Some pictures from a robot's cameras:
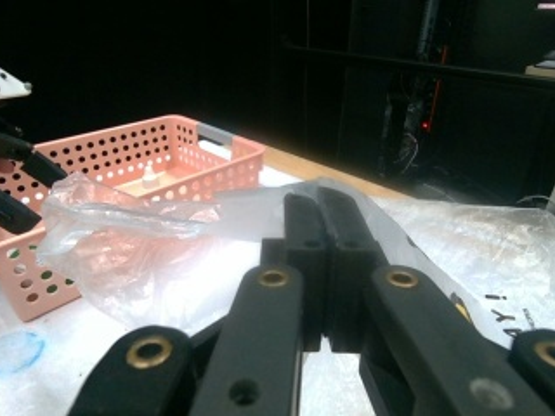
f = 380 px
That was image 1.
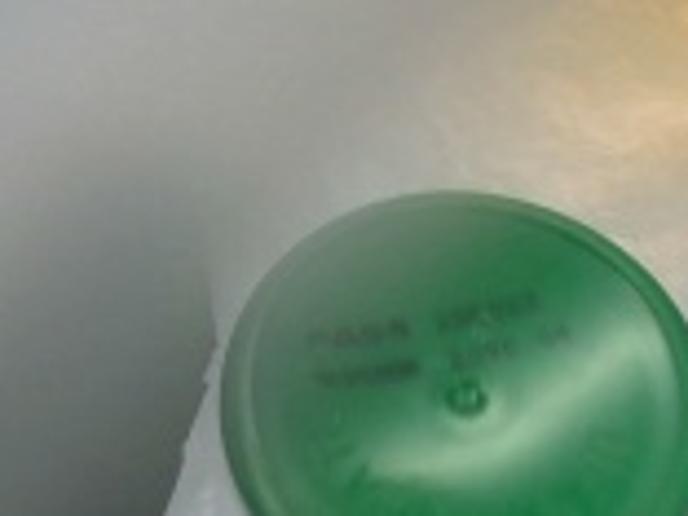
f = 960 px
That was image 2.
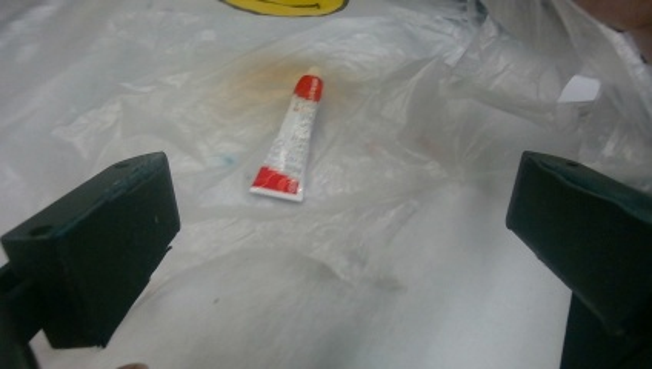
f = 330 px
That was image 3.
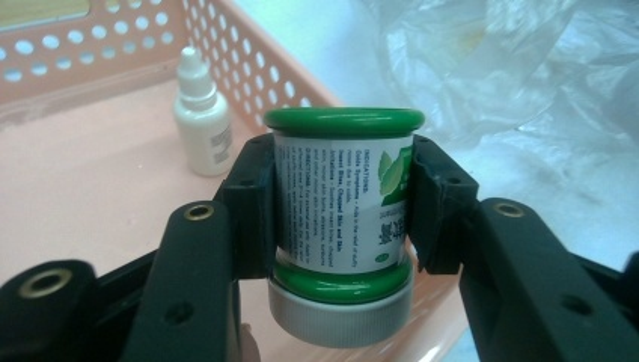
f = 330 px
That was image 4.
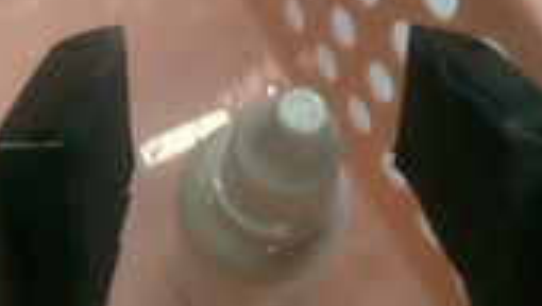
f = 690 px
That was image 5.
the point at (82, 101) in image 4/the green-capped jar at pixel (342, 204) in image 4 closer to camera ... the green-capped jar at pixel (342, 204) in image 4
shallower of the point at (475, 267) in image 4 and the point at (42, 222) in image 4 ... the point at (475, 267) in image 4
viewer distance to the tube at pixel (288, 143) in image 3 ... 23.2 centimeters
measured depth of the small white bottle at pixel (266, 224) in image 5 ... 10.6 centimeters
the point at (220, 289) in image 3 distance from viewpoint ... 17.4 centimeters
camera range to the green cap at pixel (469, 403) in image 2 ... 7.3 centimeters
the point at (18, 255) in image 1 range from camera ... 29.1 centimeters
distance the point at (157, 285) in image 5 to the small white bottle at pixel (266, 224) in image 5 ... 6.2 centimeters
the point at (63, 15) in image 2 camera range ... 17.1 centimeters
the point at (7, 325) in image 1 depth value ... 31.7 centimeters
